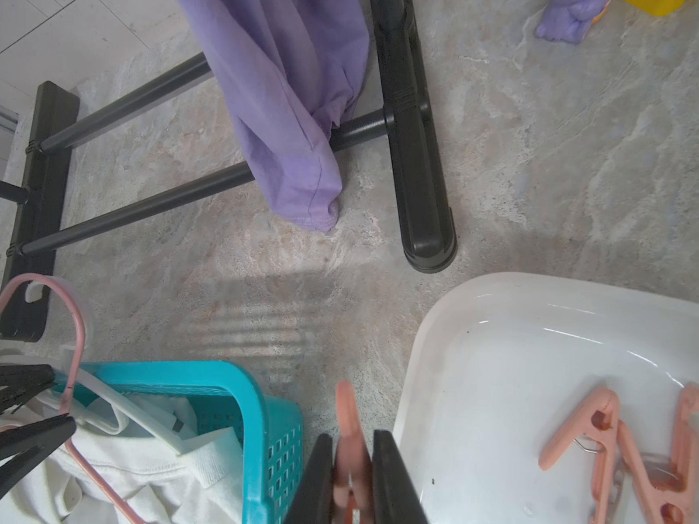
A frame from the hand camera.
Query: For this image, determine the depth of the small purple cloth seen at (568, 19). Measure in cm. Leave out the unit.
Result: 22.0
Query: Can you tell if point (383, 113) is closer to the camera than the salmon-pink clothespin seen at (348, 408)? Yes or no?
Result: no
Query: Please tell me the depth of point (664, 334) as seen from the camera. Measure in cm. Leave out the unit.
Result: 15.3
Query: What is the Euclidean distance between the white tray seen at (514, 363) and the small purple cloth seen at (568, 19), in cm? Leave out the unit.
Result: 23.4
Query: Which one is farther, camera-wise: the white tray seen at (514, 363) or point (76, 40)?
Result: point (76, 40)
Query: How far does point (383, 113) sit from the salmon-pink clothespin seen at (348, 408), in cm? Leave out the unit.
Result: 21.4
